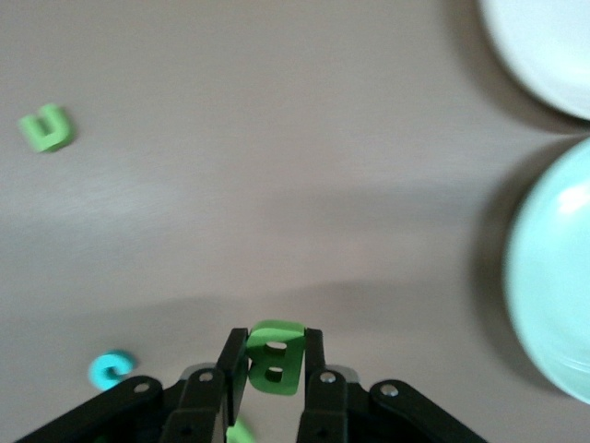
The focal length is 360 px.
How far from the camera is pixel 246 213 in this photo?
23.6cm

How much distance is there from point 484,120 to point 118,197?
9.77 inches

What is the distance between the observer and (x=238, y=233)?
0.775 feet

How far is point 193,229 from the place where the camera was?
0.768 feet

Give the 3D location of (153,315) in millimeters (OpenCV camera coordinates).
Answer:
(-96, 60, 237)

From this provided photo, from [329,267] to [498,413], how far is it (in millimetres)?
165

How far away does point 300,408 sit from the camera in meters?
0.248

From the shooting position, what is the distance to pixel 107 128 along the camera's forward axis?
225mm

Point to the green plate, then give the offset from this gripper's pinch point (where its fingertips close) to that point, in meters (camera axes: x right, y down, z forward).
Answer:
(553,277), offset (0.184, -0.027, 0.076)

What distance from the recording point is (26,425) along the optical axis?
23.7cm

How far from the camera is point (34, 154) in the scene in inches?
8.80

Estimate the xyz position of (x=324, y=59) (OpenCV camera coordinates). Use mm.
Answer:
(17, -107, 230)

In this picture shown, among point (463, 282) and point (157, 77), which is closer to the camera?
point (157, 77)

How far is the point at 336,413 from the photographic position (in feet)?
0.317

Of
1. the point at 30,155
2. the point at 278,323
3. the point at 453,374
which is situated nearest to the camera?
the point at 278,323

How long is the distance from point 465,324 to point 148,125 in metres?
0.252

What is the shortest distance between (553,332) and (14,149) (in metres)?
0.372

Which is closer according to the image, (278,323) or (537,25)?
(278,323)
